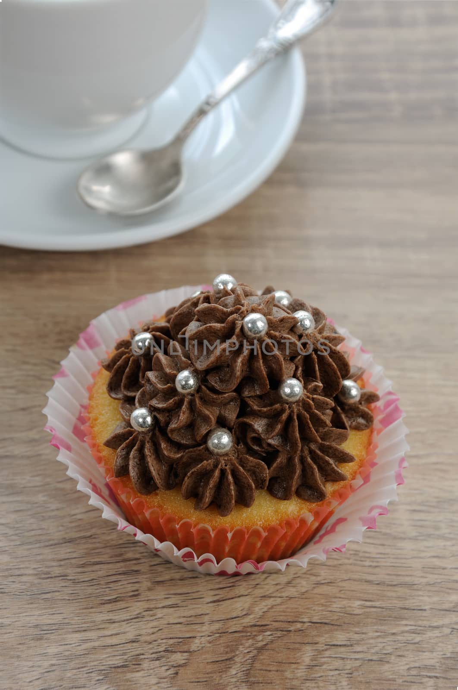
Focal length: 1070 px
camera to the spoon bowl near (132, 181) distance pls
Report lengths in cm. Just the number.
Answer: 31.8
camera to the orange cupcake wrapper near (221, 534) distance pls
Report lengths in cm. Just the number.
Answer: 24.0
camera to the paper cupcake liner near (223, 542) distance pls
Report lengths in cm. Just the number.
Answer: 24.3
camera to the cupcake distance pls
Report lengths in cm. Just the number.
Answer: 23.7
camera to the point at (81, 111) distance pls
Report lengths in cm. Just the number.
Answer: 30.7
camera to the point at (425, 534) distance pls
Report lengths in cm. Just the number.
Answer: 26.2
Estimate how far from the lens the point at (361, 21) is. Report lengths in cm. Just the number.
Answer: 39.5
depth of the point at (108, 113)
Report lengths in cm. Just the number.
Answer: 31.3
